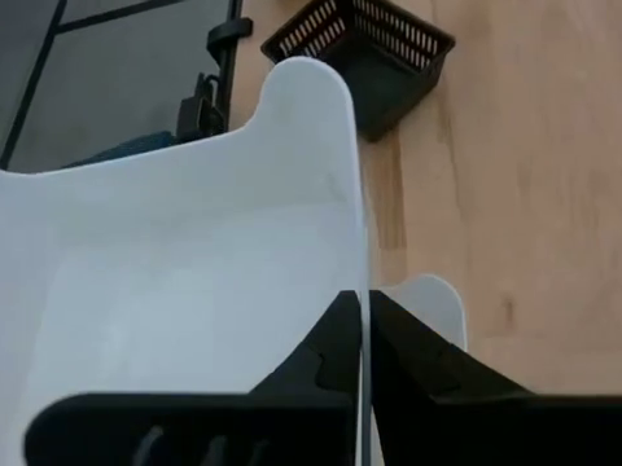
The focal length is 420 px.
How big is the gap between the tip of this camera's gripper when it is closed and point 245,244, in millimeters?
100

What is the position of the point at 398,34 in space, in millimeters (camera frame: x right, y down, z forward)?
(83, -189, 394)

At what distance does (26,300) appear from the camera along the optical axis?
211 mm

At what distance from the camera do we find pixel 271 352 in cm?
17.5

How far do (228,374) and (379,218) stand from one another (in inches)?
8.70

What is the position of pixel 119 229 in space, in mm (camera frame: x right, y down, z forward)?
(-98, -2, 216)

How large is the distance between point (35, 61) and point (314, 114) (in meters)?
2.46

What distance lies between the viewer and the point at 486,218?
334 mm

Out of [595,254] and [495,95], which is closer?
[595,254]

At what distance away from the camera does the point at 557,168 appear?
330 mm

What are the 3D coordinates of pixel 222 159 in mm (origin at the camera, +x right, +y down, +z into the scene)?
(-39, -32, 186)

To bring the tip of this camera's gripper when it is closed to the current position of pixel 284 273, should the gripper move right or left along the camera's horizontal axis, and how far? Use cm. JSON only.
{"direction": "left", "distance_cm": 2.4}

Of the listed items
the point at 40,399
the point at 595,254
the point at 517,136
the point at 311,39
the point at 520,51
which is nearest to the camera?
the point at 40,399

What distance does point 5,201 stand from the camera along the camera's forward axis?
0.20m

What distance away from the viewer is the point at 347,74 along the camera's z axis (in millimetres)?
433

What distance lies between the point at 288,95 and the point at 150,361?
5.21 inches

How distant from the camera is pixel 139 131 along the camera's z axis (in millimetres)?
1633

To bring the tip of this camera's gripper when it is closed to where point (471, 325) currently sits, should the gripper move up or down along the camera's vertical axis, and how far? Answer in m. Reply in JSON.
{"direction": "down", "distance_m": 0.050}

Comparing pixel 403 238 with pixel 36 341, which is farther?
pixel 403 238

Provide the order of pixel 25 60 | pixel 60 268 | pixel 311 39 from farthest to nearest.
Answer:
pixel 25 60 → pixel 311 39 → pixel 60 268

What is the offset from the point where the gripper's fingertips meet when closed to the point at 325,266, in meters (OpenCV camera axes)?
(-0.006, -0.005, 0.073)

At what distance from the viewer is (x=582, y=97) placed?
0.34 m

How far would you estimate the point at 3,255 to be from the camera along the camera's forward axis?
20.3 cm

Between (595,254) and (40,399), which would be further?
(595,254)

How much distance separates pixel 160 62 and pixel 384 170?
5.498ft

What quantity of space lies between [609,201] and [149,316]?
32.7 cm

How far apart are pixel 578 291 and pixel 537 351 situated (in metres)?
0.05
